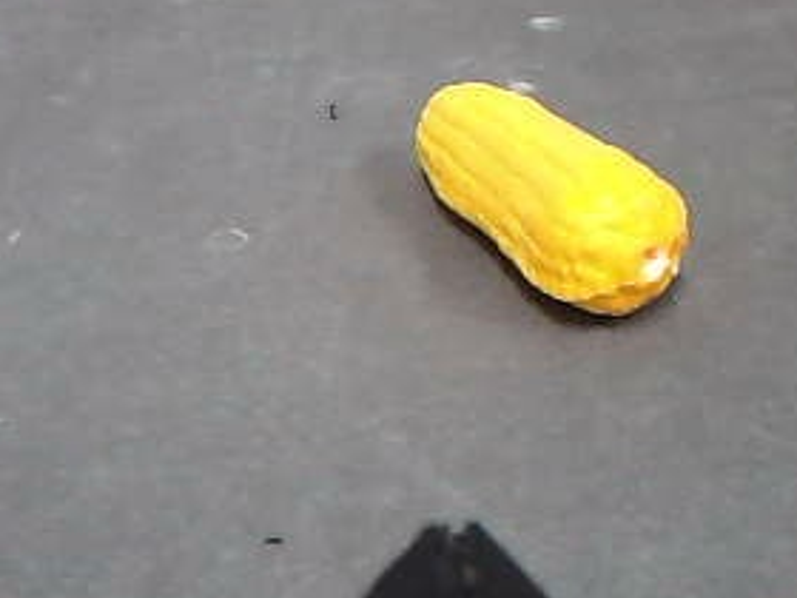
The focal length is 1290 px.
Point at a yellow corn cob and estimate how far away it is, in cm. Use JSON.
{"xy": [573, 206], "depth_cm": 36.1}
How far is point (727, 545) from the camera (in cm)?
29.8
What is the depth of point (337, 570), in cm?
29.8
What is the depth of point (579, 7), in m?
0.590
